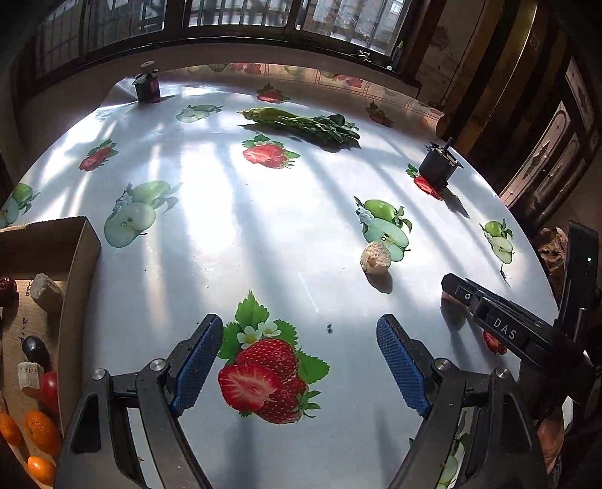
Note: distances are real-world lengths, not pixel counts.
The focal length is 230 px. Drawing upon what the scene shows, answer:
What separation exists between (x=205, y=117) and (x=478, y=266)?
18.82 inches

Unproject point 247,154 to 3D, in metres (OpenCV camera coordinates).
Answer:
(-0.067, -0.125, 0.268)

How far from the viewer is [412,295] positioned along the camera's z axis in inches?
7.83

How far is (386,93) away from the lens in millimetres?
451

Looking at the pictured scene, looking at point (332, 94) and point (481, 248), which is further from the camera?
point (332, 94)

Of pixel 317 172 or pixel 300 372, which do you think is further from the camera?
pixel 317 172

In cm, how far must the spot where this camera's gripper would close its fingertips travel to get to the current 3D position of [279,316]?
3.6

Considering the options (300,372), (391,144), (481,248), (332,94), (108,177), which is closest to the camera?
(300,372)

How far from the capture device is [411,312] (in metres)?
0.188

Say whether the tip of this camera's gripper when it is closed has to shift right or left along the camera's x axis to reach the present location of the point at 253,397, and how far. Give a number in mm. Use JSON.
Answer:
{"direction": "left", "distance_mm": 30}

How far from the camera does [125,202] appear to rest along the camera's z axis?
18.7 cm

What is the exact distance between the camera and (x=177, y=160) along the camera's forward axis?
0.238 m

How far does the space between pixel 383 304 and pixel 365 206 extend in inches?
4.76

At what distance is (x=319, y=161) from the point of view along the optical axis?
290mm

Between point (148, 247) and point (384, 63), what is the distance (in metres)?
1.385

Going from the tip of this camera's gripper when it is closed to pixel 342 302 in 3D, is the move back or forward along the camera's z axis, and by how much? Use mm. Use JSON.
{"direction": "forward", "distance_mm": 49}

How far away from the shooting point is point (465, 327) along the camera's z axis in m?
0.190

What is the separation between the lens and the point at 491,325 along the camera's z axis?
0.108m

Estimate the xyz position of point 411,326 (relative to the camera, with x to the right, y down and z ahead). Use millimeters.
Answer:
(97, 64, 179)

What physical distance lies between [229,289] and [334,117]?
323 mm

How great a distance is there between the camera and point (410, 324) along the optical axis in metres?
0.180

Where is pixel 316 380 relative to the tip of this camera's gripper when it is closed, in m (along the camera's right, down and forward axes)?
(0.011, 0.052, 0.010)

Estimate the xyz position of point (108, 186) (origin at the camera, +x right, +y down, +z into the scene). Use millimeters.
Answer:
(-225, -79, 194)

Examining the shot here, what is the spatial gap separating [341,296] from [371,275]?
0.039 metres

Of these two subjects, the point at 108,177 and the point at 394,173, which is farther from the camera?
the point at 394,173

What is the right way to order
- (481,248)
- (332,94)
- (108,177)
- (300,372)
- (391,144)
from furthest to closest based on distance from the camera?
(332,94)
(391,144)
(481,248)
(108,177)
(300,372)

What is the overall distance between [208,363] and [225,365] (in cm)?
5.0
